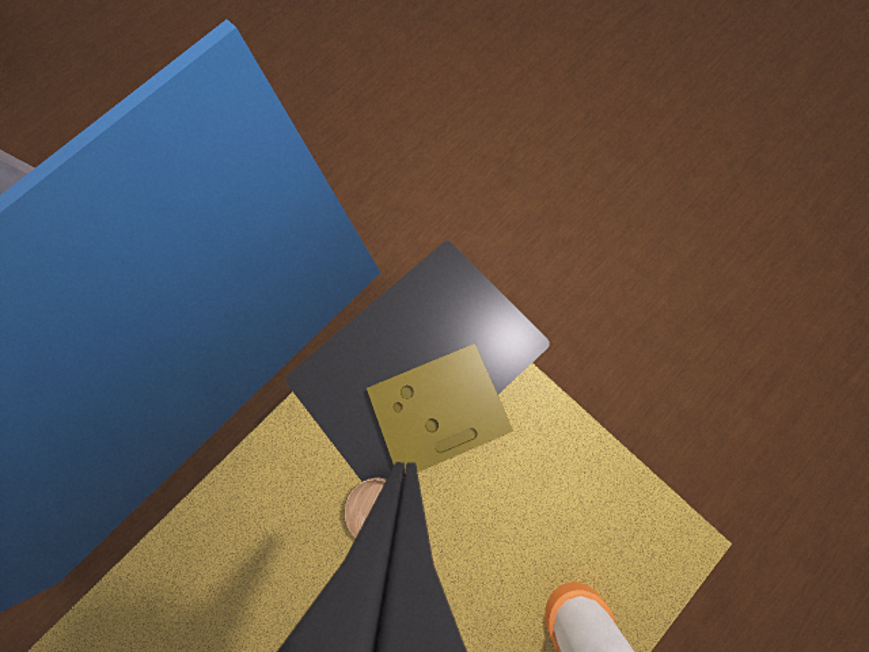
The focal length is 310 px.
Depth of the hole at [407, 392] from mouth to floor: 10 mm
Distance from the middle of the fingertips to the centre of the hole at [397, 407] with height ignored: 59 mm
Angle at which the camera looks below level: 79°
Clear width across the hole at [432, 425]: 21 mm
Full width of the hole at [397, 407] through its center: 15 mm
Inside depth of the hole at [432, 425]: 13 mm
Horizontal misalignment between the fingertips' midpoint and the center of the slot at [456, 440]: 54 mm
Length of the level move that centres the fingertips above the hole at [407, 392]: 52 mm
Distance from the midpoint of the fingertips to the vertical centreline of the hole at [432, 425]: 24 mm
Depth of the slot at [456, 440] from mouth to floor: 9 mm
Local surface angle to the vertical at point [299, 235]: 0°
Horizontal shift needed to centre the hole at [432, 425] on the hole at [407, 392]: 63 mm
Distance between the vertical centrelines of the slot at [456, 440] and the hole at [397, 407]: 101 mm
